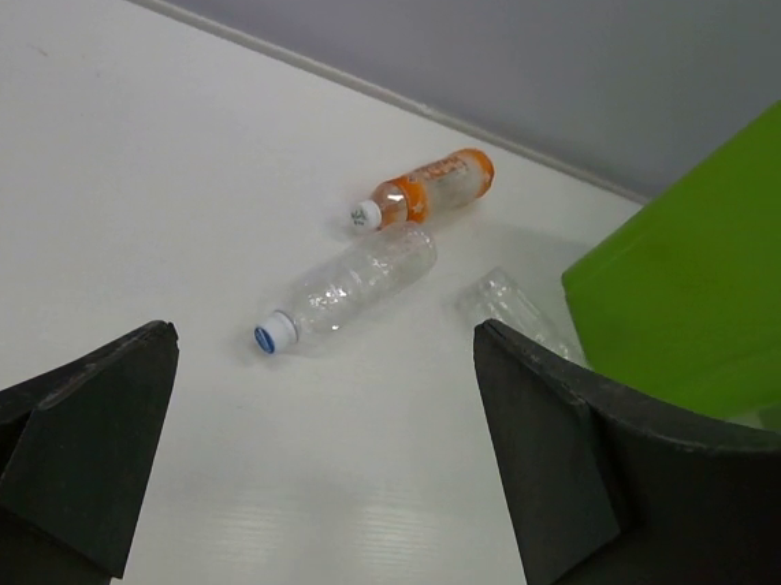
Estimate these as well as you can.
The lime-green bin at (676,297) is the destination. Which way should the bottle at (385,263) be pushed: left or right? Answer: right
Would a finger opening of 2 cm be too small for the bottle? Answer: yep
